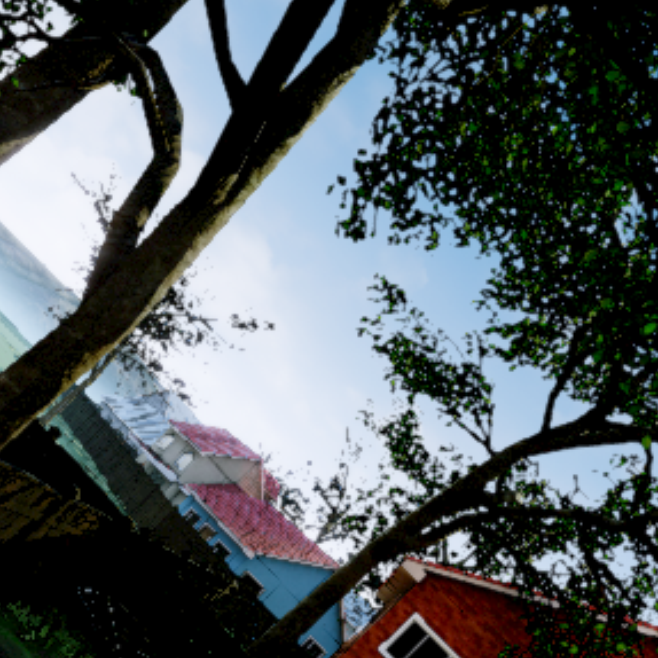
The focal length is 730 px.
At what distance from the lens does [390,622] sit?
61.4 feet

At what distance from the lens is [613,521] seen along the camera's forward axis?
13513mm

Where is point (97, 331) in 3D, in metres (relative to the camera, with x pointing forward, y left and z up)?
(5.15, 1.67, -0.03)

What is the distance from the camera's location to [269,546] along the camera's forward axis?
40.7 meters

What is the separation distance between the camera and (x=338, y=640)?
144 ft

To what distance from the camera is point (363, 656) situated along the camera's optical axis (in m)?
18.3

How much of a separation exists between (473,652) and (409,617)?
1796 mm

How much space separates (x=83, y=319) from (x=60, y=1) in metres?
2.37

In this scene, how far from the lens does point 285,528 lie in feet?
151

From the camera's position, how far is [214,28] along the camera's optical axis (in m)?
5.62

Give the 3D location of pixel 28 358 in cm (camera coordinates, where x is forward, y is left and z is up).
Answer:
(501, 214, -21)

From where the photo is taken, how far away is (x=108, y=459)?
47128 mm

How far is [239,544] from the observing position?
39869 millimetres

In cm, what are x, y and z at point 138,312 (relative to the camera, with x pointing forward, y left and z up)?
(537, 141, 9)
